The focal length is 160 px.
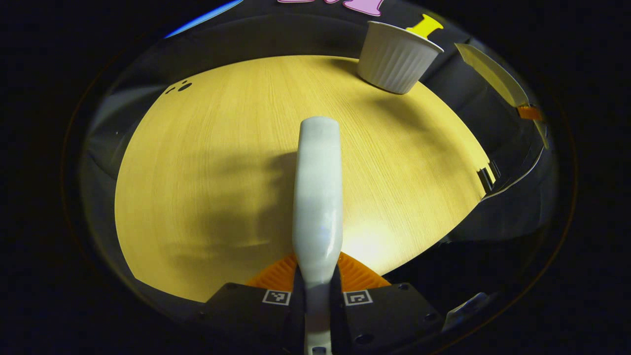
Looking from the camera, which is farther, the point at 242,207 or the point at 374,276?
the point at 242,207

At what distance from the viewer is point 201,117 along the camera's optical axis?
0.245 meters

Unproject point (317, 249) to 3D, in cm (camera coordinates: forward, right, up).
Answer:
(9.6, 0.1, -5.2)

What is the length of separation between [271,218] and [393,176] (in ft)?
0.626

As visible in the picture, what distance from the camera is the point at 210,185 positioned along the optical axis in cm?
19.5

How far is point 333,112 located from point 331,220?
24.7 centimetres

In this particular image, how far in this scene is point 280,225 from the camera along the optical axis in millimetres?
187

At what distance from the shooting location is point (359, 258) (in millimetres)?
177

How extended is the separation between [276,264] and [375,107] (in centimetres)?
36.6

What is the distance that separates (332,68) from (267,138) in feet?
1.252

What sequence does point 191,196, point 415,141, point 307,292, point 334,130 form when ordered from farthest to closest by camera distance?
1. point 415,141
2. point 191,196
3. point 334,130
4. point 307,292

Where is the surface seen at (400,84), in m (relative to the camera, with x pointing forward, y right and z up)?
(0.317, 0.240, 0.308)

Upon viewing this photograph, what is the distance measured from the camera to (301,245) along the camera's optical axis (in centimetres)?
9.9

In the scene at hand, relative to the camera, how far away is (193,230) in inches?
6.52

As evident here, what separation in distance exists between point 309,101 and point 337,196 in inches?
10.20

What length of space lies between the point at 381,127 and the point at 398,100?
178 millimetres

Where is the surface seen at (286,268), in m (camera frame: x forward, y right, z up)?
(0.106, -0.023, -0.079)

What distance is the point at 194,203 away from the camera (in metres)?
0.181

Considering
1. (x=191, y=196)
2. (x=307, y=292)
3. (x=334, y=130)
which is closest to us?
(x=307, y=292)

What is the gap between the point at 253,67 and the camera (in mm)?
353

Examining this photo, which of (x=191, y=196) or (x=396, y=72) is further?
(x=396, y=72)

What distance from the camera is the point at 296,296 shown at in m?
0.070

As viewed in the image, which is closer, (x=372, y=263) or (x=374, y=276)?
(x=374, y=276)
